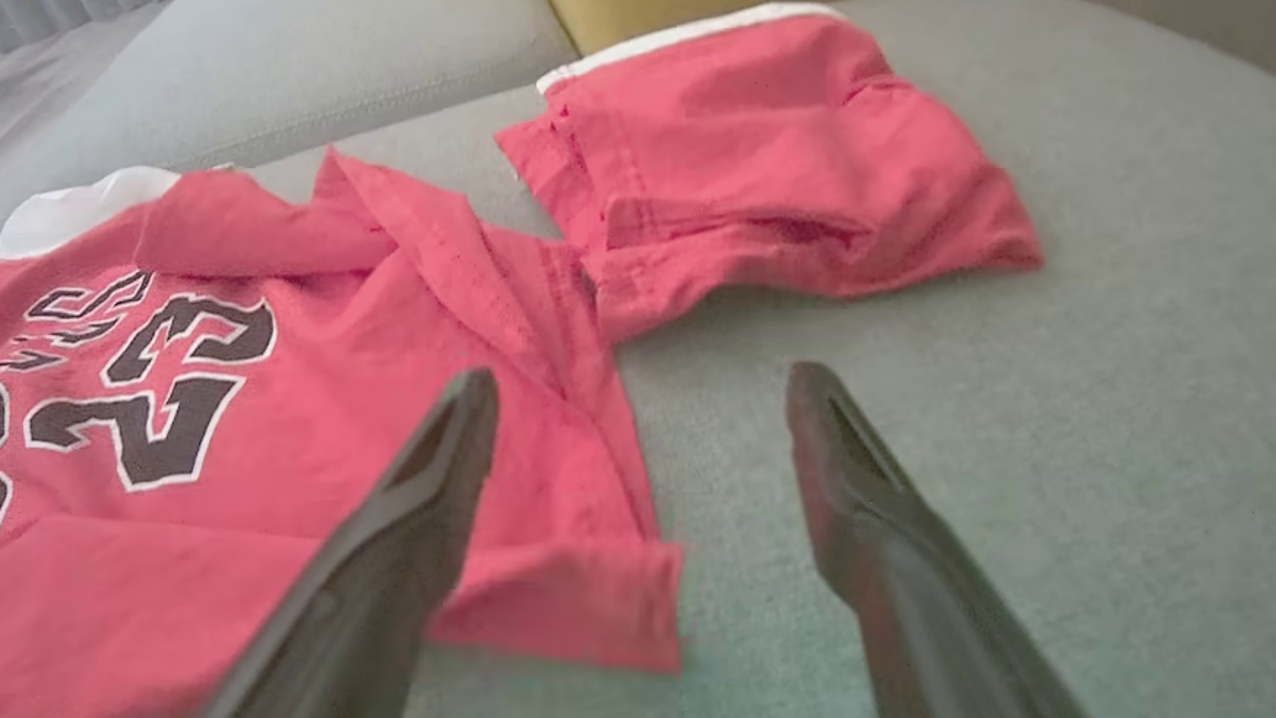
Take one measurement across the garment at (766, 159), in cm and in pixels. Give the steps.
True size ≈ 15.7 cm
Endpoints: (539, 199), (963, 125)
Size in the image = √((963 − 539)² + (199 − 125)²) = 430 px
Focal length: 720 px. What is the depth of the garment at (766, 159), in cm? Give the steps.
Depth = focal length × true size / size in the image = 720 × 15.7 / 430 = 26.3 cm
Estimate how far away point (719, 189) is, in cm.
23.2
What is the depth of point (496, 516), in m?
0.198
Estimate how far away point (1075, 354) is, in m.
0.208
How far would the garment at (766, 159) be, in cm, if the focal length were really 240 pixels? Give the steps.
Depth = focal length × true size / size in the image = 240 × 15.7 / 430 = 8.8 cm
